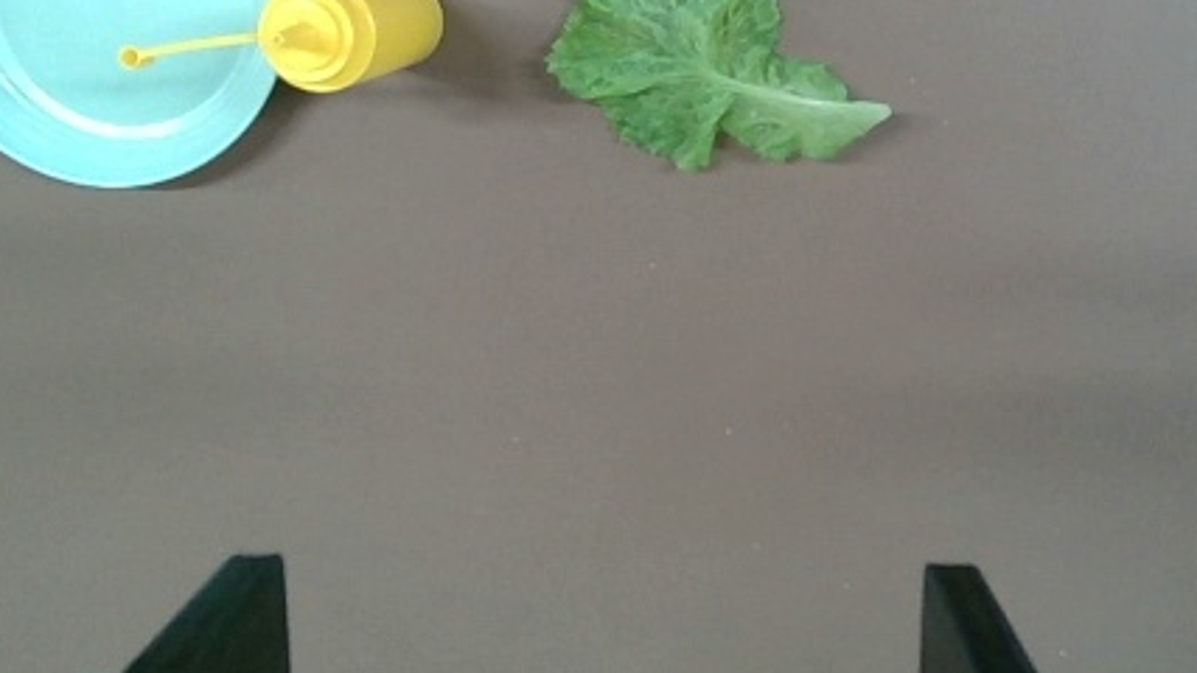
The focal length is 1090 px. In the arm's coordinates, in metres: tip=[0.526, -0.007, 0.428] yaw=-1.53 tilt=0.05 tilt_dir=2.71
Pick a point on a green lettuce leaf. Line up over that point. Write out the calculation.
Green lettuce leaf: at (668, 40)
Going straight down, the gripper lands at: (675, 175)
Offset right in the picture ≈ -0.002 m
Offset up in the picture ≈ 0.073 m
Picture right, in the arm's axes = (cos(yaw), sin(yaw)) = (cos(-1.53), sin(-1.53)) = (0.041, -0.999)
Picture up, in the arm's axes = (-sin(yaw), cos(yaw)) = (0.999, 0.041)
Move = offset right · picture right + offset up · picture up = -0.002 · (0.041, -0.999) + 0.073 · (0.999, 0.041) = (0.073, 0.005) m
New position = tip + move = (0.526, -0.007) + (0.073, 0.005) = (0.599, -0.002) m
Distance to move = √(0.073² + 0.005²) = 0.073 m
Lined up to begin with (within 0.02 m)? 0.073 ≥ 0.02, so no
